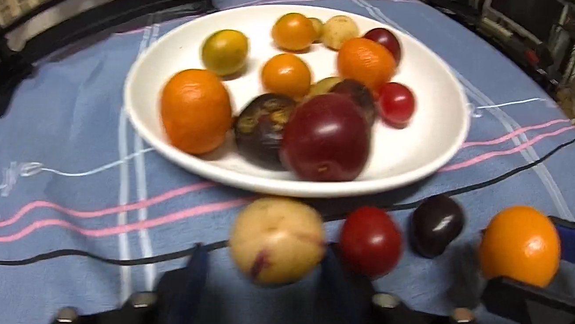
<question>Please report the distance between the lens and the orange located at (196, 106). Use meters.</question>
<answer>0.121 m</answer>
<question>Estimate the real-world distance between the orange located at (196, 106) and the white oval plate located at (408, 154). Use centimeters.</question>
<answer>12.6 cm</answer>
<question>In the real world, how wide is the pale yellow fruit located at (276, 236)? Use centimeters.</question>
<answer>4.0 cm</answer>
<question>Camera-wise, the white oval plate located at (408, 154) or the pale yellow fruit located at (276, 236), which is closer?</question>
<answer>The pale yellow fruit</answer>
